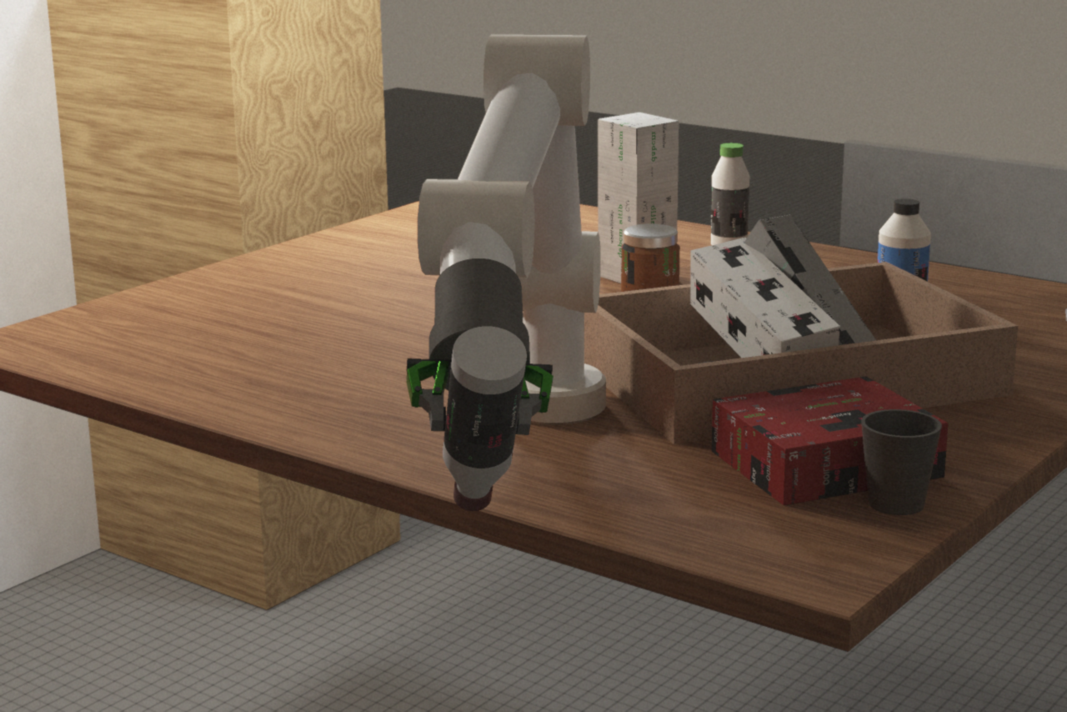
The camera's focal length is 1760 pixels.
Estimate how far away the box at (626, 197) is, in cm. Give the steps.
Physical size ≈ 9.8 cm
Edges: (598, 197), (677, 198)
Apparent size = √((677 - 598)² + (198 - 197)²) = 79 px
Depth = focal length × physical size / apparent size = 1760 × 9.8 / 79 = 218.3 cm
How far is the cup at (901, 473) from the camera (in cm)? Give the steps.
Physical size ≈ 9.5 cm
Edges: (901, 409), (901, 514)
Apparent size = 514 - 409 = 105 px
Depth = focal length × physical size / apparent size = 1760 × 9.5 / 105 = 159.2 cm
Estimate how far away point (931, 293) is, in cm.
191.4
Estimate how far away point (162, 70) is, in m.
2.916
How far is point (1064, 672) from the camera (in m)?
2.887
